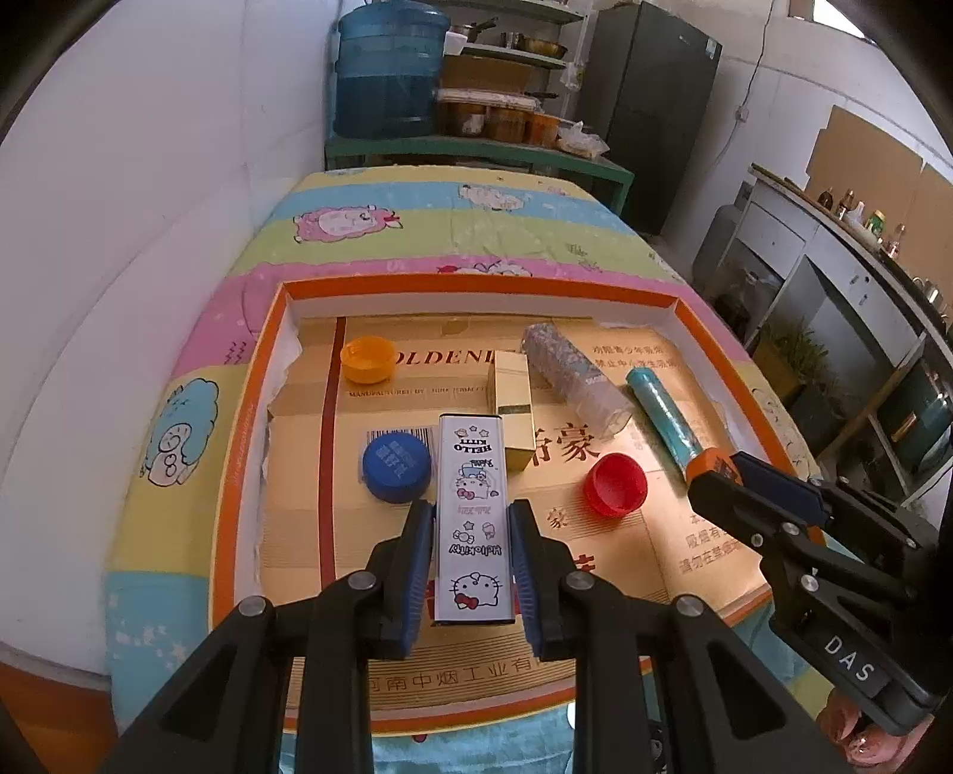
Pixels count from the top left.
The arm must reach the yellow-orange cap located at (368,359), starting from the red cap located at (615,484); which direction across the image is that, left or right?
A) right
B) left
Answer: B
From the camera's view, the red cap located at (615,484) is not on which side of the yellow-orange cap located at (368,359): right or left?
A) left
B) right
Answer: A
If this photo were placed immediately to the right of another photo, would the orange cap located at (706,460) be closer to the join than to this photo's outer edge?
A) yes
B) no
Answer: B
If the picture were reflected across its vertical centre line, is the orange cap located at (706,460) then to the left or right of the blue cap located at (396,468)?
A) left
B) right
Answer: A
